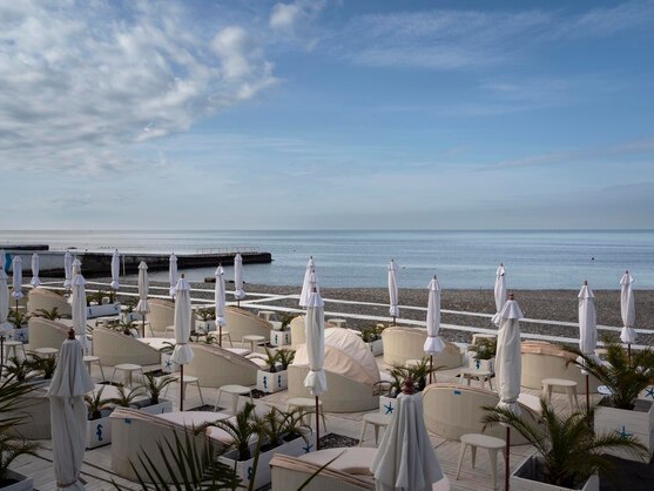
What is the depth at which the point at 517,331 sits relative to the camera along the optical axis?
7652 millimetres

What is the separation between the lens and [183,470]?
105 inches

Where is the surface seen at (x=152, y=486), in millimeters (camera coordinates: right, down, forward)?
(-2125, 2933, 6834)

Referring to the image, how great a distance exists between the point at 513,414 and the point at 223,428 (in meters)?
3.55

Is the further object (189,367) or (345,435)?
(189,367)

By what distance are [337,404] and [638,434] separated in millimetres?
4624

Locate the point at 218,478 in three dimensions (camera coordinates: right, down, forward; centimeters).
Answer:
(-55, 119, 287)

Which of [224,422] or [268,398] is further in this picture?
[268,398]

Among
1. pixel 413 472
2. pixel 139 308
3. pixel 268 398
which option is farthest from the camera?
pixel 139 308

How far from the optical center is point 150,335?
56.9 ft

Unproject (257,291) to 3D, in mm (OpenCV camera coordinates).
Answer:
(-3911, 2624, 31857)

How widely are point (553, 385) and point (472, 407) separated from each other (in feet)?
12.0

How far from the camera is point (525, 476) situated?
637cm

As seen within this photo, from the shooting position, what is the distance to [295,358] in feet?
36.5

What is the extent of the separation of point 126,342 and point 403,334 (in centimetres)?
646

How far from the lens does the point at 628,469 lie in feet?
23.4

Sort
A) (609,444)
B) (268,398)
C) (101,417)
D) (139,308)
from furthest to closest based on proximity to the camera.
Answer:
(139,308), (268,398), (101,417), (609,444)

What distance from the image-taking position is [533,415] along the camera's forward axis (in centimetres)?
820

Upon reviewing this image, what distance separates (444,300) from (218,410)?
21181mm

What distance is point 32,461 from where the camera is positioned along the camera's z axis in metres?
7.61

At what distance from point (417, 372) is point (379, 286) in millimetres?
42082

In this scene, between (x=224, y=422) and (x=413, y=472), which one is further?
(x=224, y=422)

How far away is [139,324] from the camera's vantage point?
16.3 metres
